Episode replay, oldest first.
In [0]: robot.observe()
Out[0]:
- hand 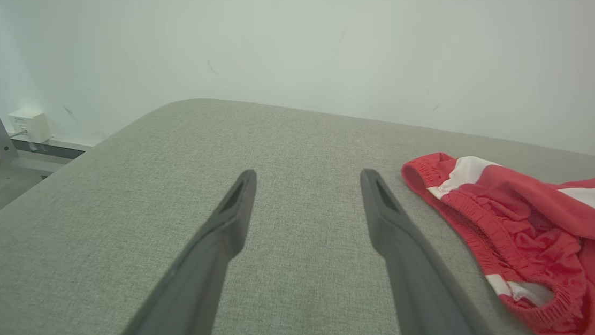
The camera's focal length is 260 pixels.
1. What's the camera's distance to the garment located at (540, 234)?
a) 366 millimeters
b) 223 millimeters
b
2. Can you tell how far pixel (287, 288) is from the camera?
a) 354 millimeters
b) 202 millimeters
b
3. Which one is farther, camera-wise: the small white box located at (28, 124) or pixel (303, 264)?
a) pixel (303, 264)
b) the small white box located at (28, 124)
b
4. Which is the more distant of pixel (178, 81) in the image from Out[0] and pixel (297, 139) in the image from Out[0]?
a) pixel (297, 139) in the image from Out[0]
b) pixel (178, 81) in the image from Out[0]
b
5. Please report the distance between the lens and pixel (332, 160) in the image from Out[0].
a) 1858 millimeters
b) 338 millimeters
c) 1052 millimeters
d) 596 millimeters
b
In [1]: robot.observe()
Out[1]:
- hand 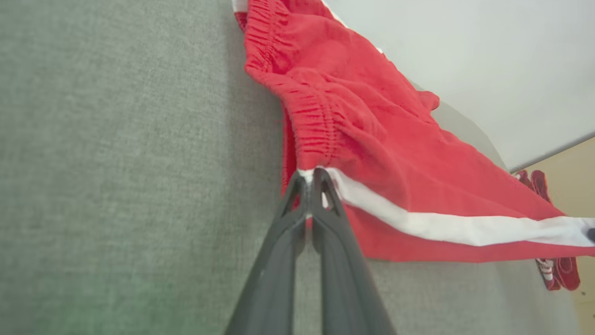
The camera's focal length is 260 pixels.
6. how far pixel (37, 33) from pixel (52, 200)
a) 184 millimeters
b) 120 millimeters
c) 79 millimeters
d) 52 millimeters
c
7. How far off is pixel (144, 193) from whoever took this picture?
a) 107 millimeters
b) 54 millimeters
a
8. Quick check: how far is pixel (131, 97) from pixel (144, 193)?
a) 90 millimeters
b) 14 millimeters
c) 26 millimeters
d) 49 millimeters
d
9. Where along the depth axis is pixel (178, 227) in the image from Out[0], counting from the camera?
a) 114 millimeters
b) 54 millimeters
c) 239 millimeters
c
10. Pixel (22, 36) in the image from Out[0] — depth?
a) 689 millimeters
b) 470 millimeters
a
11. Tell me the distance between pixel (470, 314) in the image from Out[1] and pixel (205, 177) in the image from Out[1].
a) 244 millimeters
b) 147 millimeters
a
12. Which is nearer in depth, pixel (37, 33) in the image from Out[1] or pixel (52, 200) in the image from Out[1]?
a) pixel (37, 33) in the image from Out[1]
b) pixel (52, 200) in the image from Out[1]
b
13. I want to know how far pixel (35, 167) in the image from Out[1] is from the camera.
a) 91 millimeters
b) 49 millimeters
a
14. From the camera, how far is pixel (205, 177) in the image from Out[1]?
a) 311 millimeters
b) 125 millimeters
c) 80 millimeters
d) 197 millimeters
b
